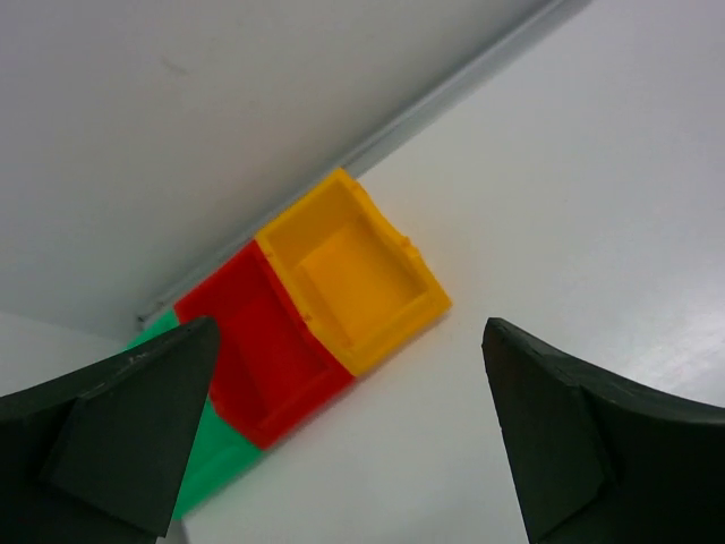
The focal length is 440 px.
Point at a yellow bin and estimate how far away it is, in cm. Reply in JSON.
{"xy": [364, 289], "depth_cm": 47.8}
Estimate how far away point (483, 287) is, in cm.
43.8
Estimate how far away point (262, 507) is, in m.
0.445
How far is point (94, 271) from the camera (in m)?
0.562
